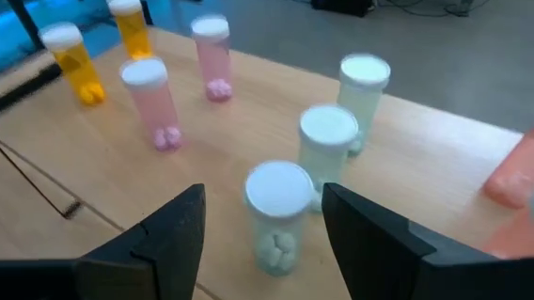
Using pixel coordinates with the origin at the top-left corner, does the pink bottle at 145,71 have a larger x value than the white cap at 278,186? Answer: no
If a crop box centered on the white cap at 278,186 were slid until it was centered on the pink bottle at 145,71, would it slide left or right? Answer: left
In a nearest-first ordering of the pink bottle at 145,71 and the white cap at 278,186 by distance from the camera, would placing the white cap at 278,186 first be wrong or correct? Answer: correct
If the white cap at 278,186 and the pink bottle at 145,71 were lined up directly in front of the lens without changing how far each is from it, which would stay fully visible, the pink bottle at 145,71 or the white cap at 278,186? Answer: the white cap
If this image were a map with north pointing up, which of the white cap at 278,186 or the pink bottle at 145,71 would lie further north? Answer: the pink bottle
